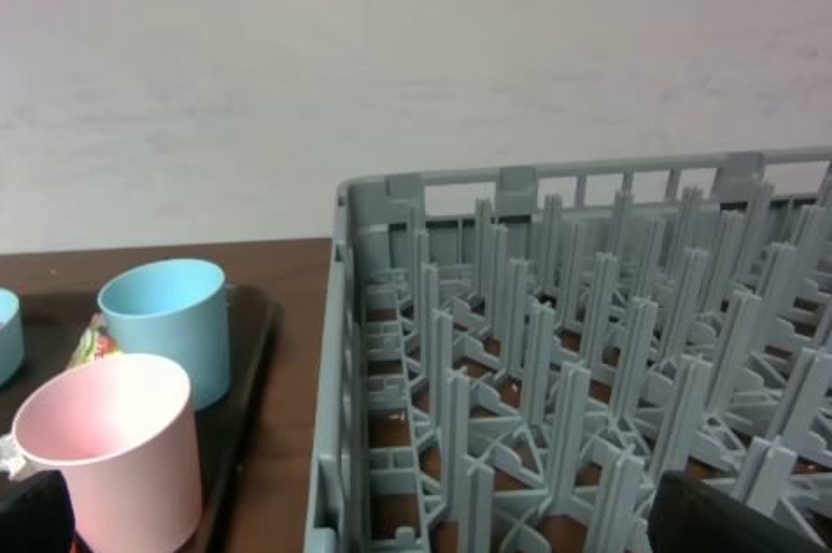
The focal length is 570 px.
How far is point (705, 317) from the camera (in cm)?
41.1
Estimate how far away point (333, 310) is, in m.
0.284
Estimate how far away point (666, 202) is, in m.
0.477
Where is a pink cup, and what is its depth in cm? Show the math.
Position in the image: (102, 427)
Endpoints: (74, 370), (189, 535)
Apparent size = √((189 − 74)² + (535 − 370)²) = 201 px
Physical size ≈ 9.9 cm
Distance from the camera = focal length × physical size / apparent size = 570 × 9.9 / 201 = 28.1 cm
